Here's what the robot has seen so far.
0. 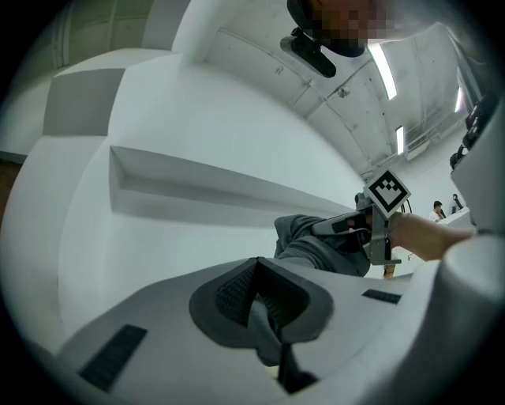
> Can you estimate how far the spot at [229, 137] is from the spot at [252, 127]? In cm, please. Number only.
20.9
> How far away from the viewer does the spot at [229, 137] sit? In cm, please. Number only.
44.0
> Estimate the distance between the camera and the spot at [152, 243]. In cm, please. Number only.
30.0
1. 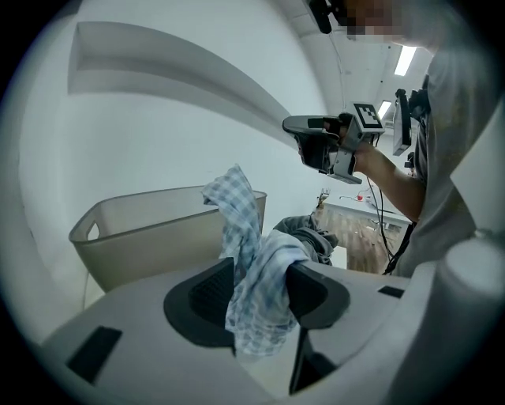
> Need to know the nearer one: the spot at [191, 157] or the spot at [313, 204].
spot at [191, 157]
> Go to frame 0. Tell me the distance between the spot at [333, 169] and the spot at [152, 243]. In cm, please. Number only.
146.3
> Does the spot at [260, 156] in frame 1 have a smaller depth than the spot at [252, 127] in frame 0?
Nope.
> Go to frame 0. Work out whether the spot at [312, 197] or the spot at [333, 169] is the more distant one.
spot at [333, 169]
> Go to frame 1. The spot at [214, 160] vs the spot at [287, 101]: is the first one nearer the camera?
Yep.
